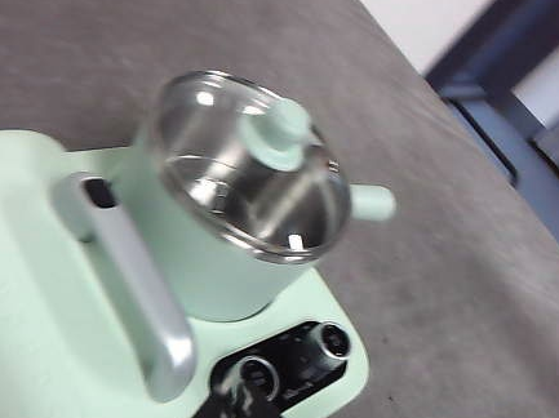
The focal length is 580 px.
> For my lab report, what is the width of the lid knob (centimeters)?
From the image, the width of the lid knob is estimated at 4.3 centimetres.
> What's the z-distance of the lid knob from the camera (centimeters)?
The depth at the lid knob is 36.6 centimetres.
